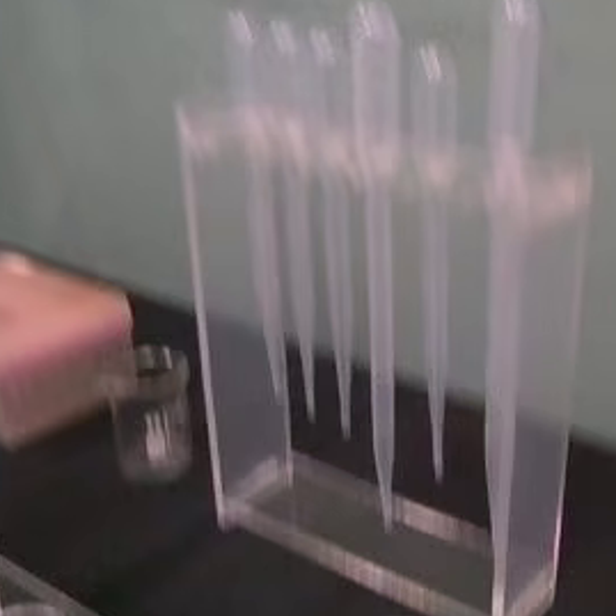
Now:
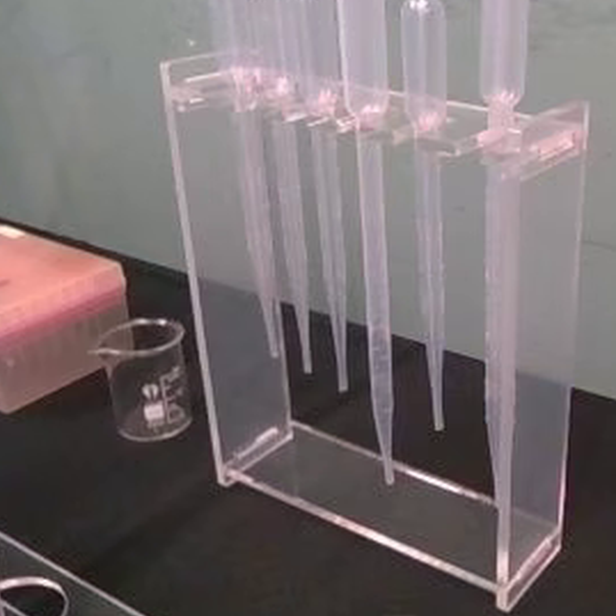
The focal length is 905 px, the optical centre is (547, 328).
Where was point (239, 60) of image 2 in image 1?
[252, 102]
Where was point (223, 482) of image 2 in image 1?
[222, 512]
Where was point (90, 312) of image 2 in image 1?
[95, 346]
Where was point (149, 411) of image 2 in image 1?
[151, 444]
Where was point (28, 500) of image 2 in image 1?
[29, 529]
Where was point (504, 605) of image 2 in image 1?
out of view
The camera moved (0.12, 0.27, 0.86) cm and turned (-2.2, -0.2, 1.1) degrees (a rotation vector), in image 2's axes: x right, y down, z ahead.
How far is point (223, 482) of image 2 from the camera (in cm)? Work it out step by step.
Same point in image 1: (222, 512)
Lens distortion: small
Corrected for the turn = (222, 512) rotated by (2.2, 0.2, -1.1) degrees = (231, 482)
Shift in x = 231 - 223 = 8 px, too small to triangulate
Estimated depth ≈ 41.3 cm
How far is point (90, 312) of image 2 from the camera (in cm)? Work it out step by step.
Same point in image 1: (95, 346)
Lens distortion: small
Corrected for the turn = (95, 346) rotated by (2.2, 0.2, -1.1) degrees = (99, 320)
Shift in x = 99 - 90 = 9 px, too small to triangulate
Estimated depth ≈ 48.3 cm
